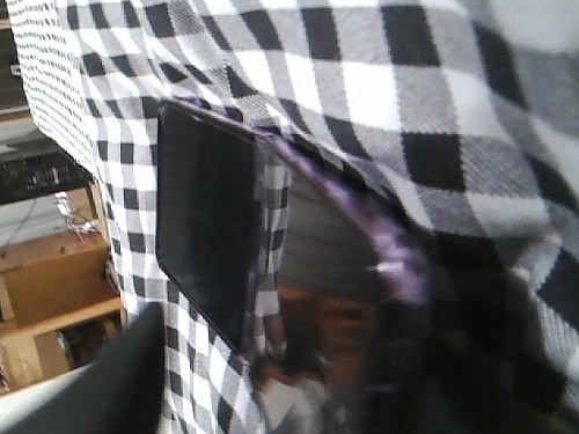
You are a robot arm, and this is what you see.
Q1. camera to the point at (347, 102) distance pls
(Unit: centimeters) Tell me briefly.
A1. From the lens, the point at (347, 102) is about 9.7 cm away.

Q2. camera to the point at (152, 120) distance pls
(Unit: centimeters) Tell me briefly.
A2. From the lens, the point at (152, 120) is about 21.2 cm away.

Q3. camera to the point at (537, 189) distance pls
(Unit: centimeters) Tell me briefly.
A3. From the lens, the point at (537, 189) is about 7.3 cm away.

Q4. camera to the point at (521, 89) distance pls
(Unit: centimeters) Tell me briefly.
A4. From the lens, the point at (521, 89) is about 6.2 cm away.

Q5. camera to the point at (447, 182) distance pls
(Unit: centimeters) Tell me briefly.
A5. From the lens, the point at (447, 182) is about 8.8 cm away.

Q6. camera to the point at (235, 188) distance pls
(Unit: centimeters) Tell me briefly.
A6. From the lens, the point at (235, 188) is about 16.9 cm away.

